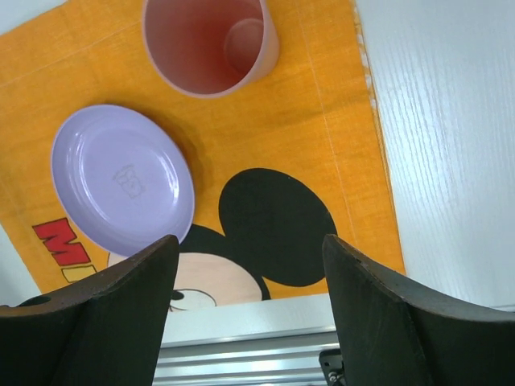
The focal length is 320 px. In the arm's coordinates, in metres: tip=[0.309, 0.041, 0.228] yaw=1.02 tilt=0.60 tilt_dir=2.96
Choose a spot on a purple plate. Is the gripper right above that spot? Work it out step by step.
Purple plate: pixel (122, 177)
Where the gripper would land: (299, 155)
Error right in the image ≈ -0.223 m
Error up in the image ≈ -0.040 m
Image right, in the arm's axes = (cos(yaw), sin(yaw)) = (cos(1.02), sin(1.02)) = (0.523, 0.852)
Image up, in the arm's axes = (-sin(yaw), cos(yaw)) = (-0.852, 0.523)
Move = error right · image right + error up · image up = -0.223 · (0.523, 0.852) + (-0.040) · (-0.852, 0.523) = (-0.083, -0.211) m
New position = tip + move = (0.309, 0.041) + (-0.083, -0.211) = (0.226, -0.170) m
Distance to move = √((-0.083)² + (-0.211)²) = 0.227 m
Lined up (within 0.02 m)? 0.227 ≥ 0.02, so no
